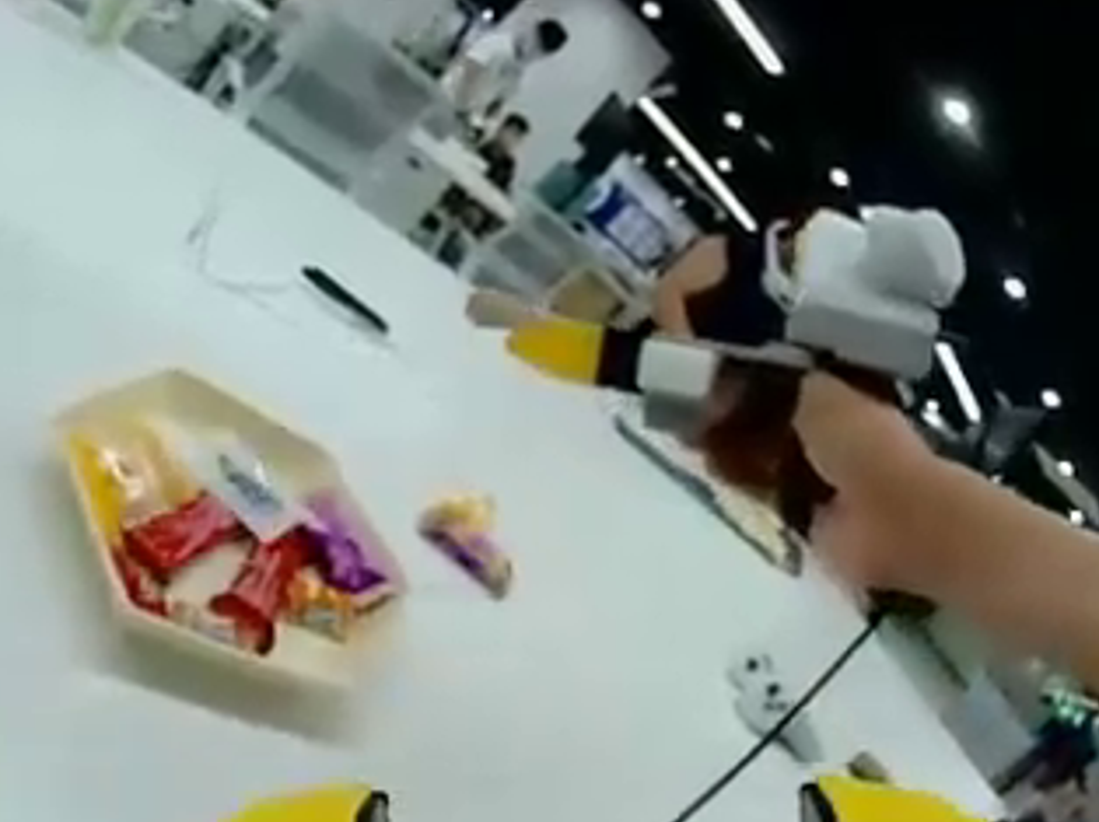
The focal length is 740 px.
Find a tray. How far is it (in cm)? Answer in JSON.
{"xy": [183, 400], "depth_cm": 39.4}
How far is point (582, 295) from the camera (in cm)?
375.4
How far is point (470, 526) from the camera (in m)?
0.581
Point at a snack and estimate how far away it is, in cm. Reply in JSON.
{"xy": [453, 522], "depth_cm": 56.4}
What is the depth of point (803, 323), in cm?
30.0
